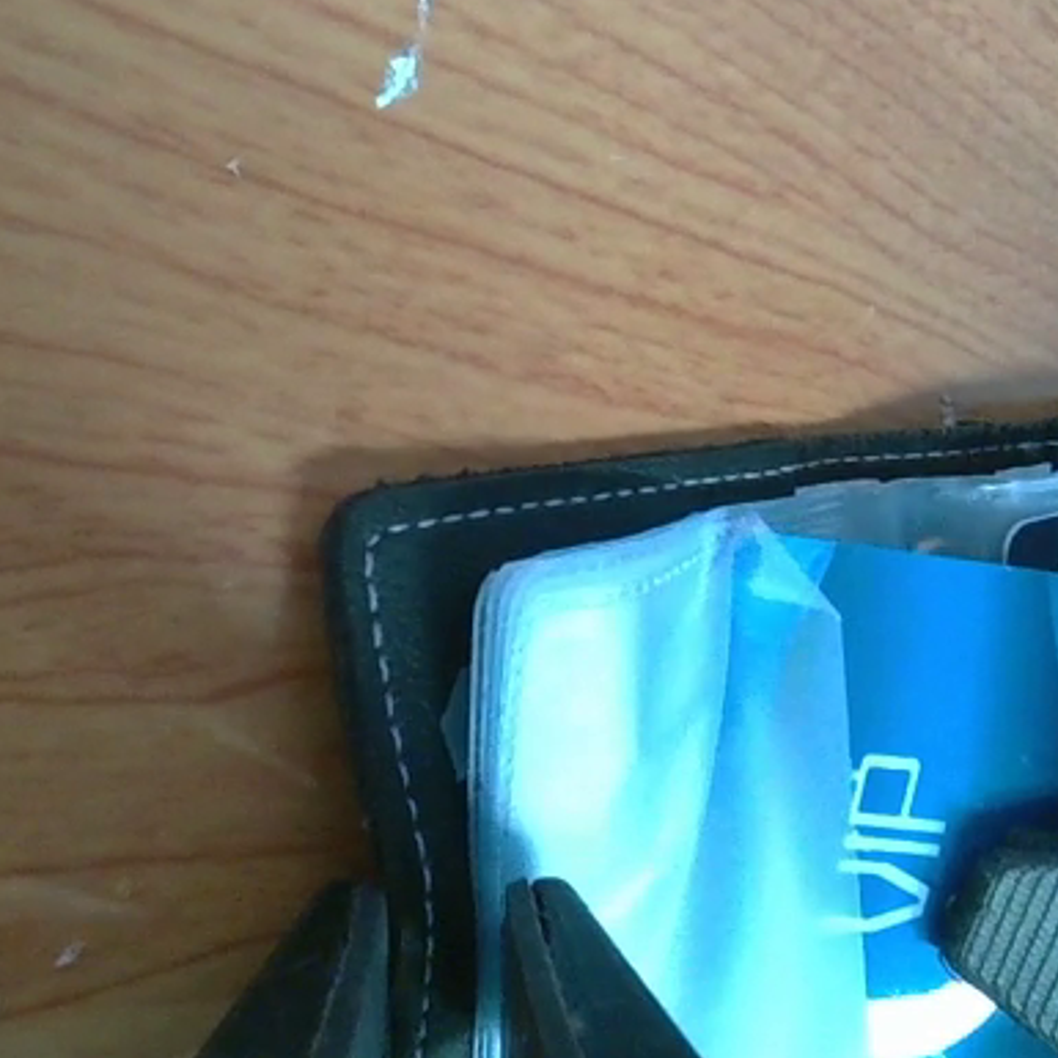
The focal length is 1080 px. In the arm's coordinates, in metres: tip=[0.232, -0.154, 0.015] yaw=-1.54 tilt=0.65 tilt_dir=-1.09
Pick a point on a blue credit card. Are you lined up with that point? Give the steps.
Blue credit card: pixel (1018, 699)
Where the gripper would land, going straight down: (440, 946)
Error right in the image ≈ 0.063 m
Error up in the image ≈ 0.015 m
Image right, in the arm's axes = (cos(yaw), sin(yaw)) = (cos(-1.54), sin(-1.54)) = (0.031, -1.000)
Image up, in the arm's axes = (-sin(yaw), cos(yaw)) = (1.000, 0.031)
Move = error right × image right + error up × image up = 0.063 × (0.031, -1.000) + 0.015 × (1.000, 0.031) = (0.017, -0.063) m
Target = tip + move = (0.232, -0.154) + (0.017, -0.063) = (0.249, -0.217) m
Distance to move = √(0.017² + (-0.063)²) = 0.065 m
Lined up (within 0.02 m)? 0.065 ≥ 0.02, so no
